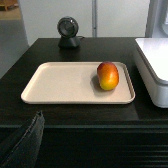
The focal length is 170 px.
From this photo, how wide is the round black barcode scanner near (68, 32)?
I'd estimate 81 millimetres.
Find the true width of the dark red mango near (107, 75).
58 millimetres or so.
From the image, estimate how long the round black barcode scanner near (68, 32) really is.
It's 133 millimetres long.
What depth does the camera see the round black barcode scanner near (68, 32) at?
Around 725 millimetres.
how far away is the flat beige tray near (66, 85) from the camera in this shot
It's 493 millimetres away.
